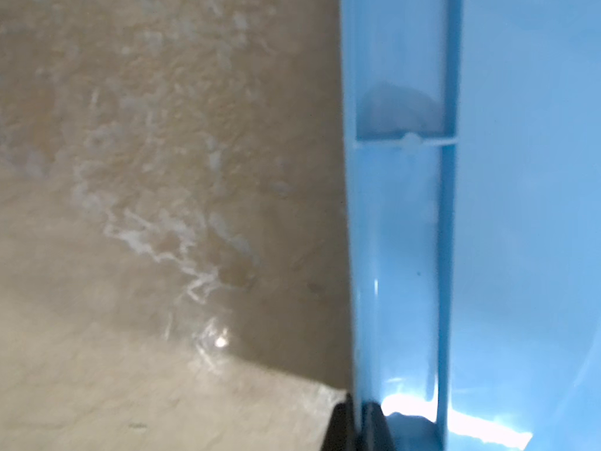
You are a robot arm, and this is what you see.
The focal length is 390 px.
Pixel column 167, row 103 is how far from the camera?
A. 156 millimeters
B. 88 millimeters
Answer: B. 88 millimeters
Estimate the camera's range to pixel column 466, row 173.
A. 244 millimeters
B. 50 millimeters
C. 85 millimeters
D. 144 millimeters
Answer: C. 85 millimeters
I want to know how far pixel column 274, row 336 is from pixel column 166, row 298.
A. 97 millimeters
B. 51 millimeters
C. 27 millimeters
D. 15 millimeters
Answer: C. 27 millimeters
